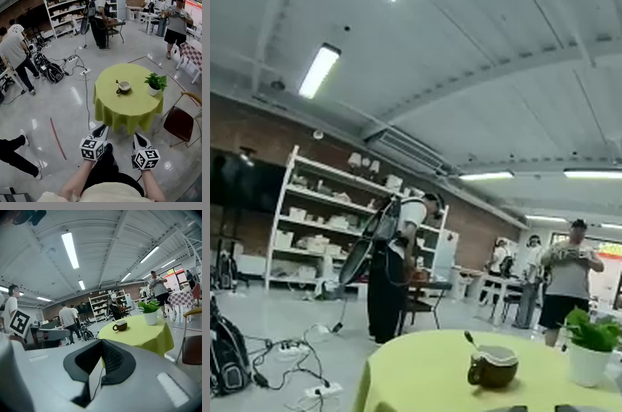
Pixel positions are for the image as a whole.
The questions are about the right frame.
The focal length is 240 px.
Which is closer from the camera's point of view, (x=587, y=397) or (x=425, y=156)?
(x=587, y=397)

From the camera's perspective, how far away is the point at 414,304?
2.56 meters

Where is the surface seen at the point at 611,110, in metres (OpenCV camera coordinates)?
(1.770, -1.125, 1.918)

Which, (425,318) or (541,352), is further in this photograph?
(425,318)

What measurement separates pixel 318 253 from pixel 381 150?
2052 millimetres

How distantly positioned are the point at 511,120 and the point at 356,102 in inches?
90.19

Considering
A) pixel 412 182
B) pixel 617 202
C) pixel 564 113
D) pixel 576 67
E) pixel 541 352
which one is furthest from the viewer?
pixel 412 182

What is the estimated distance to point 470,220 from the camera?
5.33 m

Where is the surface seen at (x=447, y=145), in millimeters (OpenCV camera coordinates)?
(503, -1052, 4408)

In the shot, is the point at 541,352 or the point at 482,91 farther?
the point at 482,91

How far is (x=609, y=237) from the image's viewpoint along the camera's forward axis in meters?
3.90

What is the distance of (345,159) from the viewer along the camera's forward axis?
14.726ft

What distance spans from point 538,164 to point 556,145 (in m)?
0.60

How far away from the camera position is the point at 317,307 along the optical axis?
291.9 cm

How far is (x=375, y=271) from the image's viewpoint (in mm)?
2200

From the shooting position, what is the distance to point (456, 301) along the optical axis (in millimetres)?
4608

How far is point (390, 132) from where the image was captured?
14.068 ft

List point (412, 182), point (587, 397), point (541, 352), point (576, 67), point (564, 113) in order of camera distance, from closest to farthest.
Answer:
point (587, 397), point (541, 352), point (576, 67), point (564, 113), point (412, 182)

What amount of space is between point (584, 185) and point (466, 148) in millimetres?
2129

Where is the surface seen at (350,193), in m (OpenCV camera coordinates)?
(-1.091, -0.228, 4.502)

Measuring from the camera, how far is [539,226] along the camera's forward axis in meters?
4.71

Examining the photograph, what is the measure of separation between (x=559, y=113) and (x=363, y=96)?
8.655ft

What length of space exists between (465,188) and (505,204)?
0.94 m
